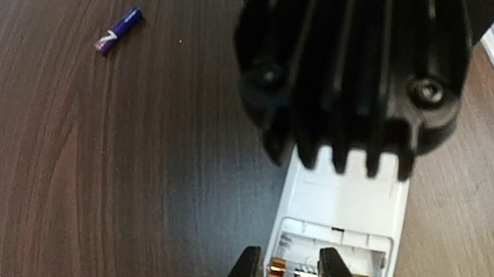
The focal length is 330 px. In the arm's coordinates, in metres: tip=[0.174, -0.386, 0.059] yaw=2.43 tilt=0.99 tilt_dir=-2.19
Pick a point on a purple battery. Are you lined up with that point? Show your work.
Purple battery: pixel (132, 18)
Spot straight below the gripper: (302, 265)
Gap right in the picture: about -0.123 m
Gap up in the picture: about 0.157 m
Picture right, in the arm's axes = (cos(yaw), sin(yaw)) = (cos(2.43), sin(2.43)) = (-0.757, 0.653)
Picture up, in the arm's axes = (-sin(yaw), cos(yaw)) = (-0.653, -0.757)
Move = gap right * picture right + gap up * picture up = -0.123 * (-0.757, 0.653) + 0.157 * (-0.653, -0.757) = (-0.009, -0.199) m
New position = tip + move = (0.174, -0.386) + (-0.009, -0.199) = (0.165, -0.585) m
Length of the move = sqrt((-0.009)^2 + (-0.199)^2) = 0.199 m
Lined up (within 0.02 m)? 0.199 >= 0.02, so no
